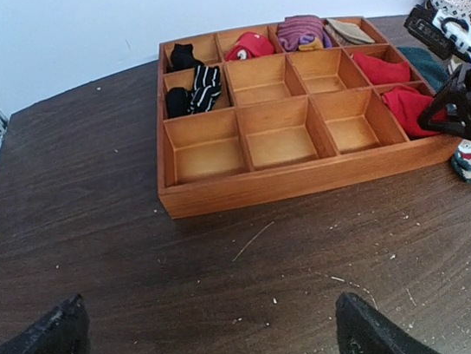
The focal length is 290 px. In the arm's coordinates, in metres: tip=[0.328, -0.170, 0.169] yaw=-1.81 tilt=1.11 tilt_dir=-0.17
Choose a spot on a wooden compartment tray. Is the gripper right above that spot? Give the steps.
Wooden compartment tray: pixel (299, 123)
Where the gripper would land: (238, 340)
Offset right in the picture ~ 0.083 m
Offset up in the picture ~ 0.223 m
Picture right, in the arm's axes = (cos(yaw), sin(yaw)) = (cos(-1.81), sin(-1.81)) = (-0.237, -0.972)
Picture up, in the arm's axes = (-sin(yaw), cos(yaw)) = (0.972, -0.237)
Move = offset right * picture right + offset up * picture up = 0.083 * (-0.237, -0.972) + 0.223 * (0.972, -0.237) = (0.197, -0.134) m
Target = tip + move = (0.328, -0.170) + (0.197, -0.134) = (0.525, -0.304) m
Distance to move = sqrt(0.197**2 + (-0.134)**2) = 0.238 m
Lined up (within 0.02 m)? 0.238 >= 0.02, so no
